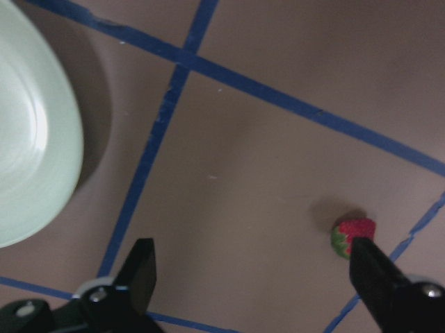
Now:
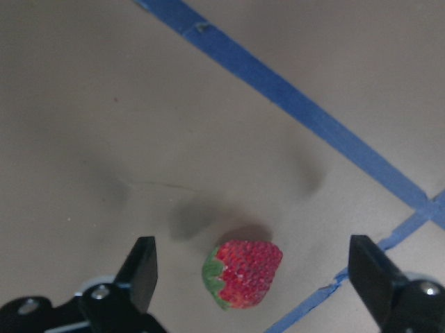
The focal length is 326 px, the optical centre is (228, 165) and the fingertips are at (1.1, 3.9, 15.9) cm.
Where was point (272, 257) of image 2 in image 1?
[371, 226]
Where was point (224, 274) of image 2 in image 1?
[347, 239]
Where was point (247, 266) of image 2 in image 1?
[359, 233]
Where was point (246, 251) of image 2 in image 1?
[355, 225]
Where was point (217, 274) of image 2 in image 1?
[343, 240]
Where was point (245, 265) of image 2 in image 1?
[358, 232]
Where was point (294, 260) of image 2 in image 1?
[382, 226]
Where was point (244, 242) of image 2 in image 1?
[352, 220]
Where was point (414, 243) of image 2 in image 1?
out of view
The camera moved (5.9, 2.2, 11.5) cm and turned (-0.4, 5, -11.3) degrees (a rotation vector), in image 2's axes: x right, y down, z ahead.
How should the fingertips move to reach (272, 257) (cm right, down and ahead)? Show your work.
Same point in image 1: (371, 226)
Lens distortion: small
With the camera's turn undone = (371, 226) rotated by (0.4, -5, 11.3) degrees = (324, 245)
Shift in x = 324 - 272 = 52 px
Pixels from centre = 324 - 228 = 96 px
Depth = (focal length * move right - pixels from centre * move ahead) / shift = (326 * 5.9 - 96 * 11.5) / 52 = (1923.4 - 1104) / 52 = 819.4 / 52 = 15.8 cm
Right of the camera = (x - centre x) * depth / focal length = (272 - 228) * 15.8 / 326 = 2.1 cm
Down from the camera = (y - centre y) * depth / focal length = (257 - 165) * 15.8 / 326 = 4.5 cm
From the fingertips = (right, down, depth) - fingertips = (2.1, 4.5, 15.8) - (1.1, 3.9, 15.9) = (1.0, 0.6, -0.1) cm
Between the fingers? yes
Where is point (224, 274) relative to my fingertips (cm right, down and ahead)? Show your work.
Same point in image 1: (347, 239)
Lens distortion: small
With the camera's turn undone = (347, 239) rotated by (0.4, -5, 11.3) degrees = (300, 253)
Shift in x = 300 - 224 = 76 px
Pixels from centre = 300 - 228 = 72 px
Depth = (focal length * move right - pixels from centre * move ahead) / shift = (326 * 5.9 - 72 * 11.5) / 76 = (1923.4 - 828) / 76 = 1095.4 / 76 = 14.4 cm
Right of the camera = (x - centre x) * depth / focal length = (224 - 228) * 14.4 / 326 = -0.2 cm
Down from the camera = (y - centre y) * depth / focal length = (274 - 165) * 14.4 / 326 = 4.8 cm
From the fingertips = (right, down, depth) - fingertips = (-0.2, 4.8, 14.4) - (1.1, 3.9, 15.9) = (-1.3, 0.9, -1.5) cm
Between the fingers? yes
